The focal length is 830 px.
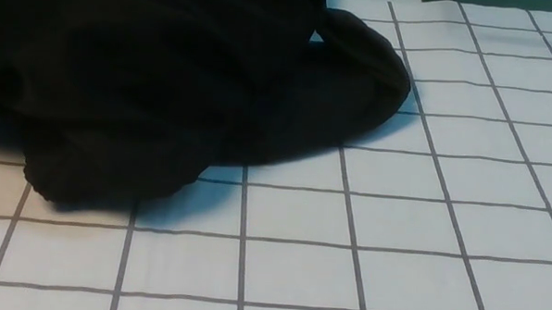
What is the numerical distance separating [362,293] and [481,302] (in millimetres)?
48

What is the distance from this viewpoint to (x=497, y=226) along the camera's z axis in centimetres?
38.2

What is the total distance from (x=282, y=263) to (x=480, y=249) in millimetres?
89

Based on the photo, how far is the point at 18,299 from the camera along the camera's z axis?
1.012 ft

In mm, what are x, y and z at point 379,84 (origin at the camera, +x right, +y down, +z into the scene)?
(55, -38, 452)

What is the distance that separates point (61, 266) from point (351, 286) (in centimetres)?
11.6

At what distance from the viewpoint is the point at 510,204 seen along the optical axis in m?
0.397

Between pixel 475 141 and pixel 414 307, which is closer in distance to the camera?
pixel 414 307

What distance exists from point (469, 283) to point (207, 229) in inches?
4.40

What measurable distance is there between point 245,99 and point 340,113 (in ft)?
0.192

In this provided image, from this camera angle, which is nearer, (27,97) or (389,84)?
(27,97)

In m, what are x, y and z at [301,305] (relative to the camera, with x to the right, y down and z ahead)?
(0.010, 0.059, 0.324)

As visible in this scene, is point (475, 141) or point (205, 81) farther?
point (475, 141)

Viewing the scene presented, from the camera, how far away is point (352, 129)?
1.388ft

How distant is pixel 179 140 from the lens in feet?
1.168

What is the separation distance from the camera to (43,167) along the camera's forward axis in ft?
1.125

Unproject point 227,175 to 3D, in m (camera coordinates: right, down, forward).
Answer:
(-0.023, 0.010, 0.391)

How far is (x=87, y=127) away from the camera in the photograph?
1.103 feet

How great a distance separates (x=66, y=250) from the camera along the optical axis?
334 millimetres

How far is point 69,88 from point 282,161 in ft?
0.386

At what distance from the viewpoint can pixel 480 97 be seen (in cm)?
48.1
